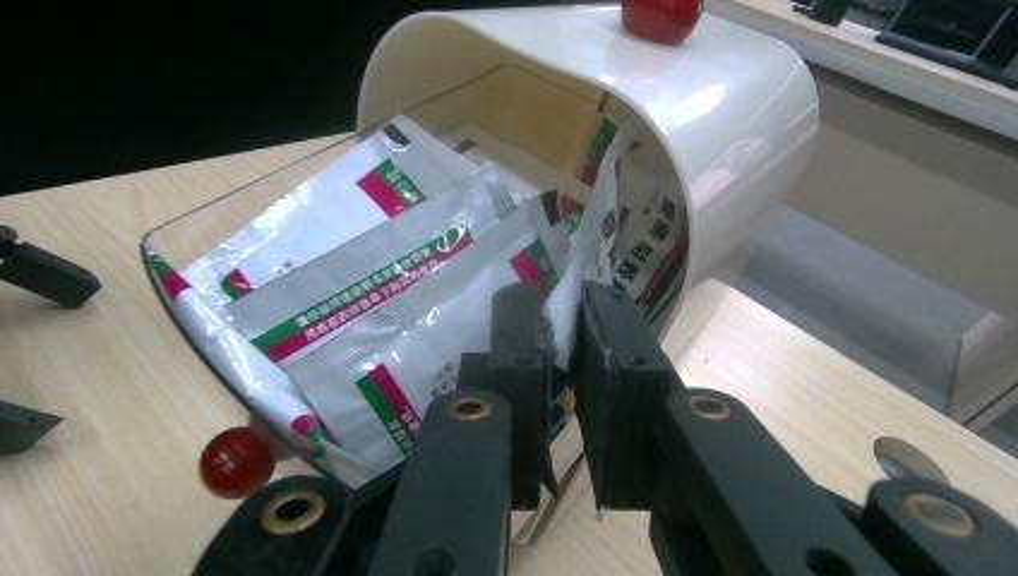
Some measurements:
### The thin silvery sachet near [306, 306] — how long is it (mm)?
Best guess, 73 mm.

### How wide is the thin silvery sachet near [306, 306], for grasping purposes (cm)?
It's about 1.5 cm across.

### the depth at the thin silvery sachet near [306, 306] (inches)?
Somewhere near 4.5 in.

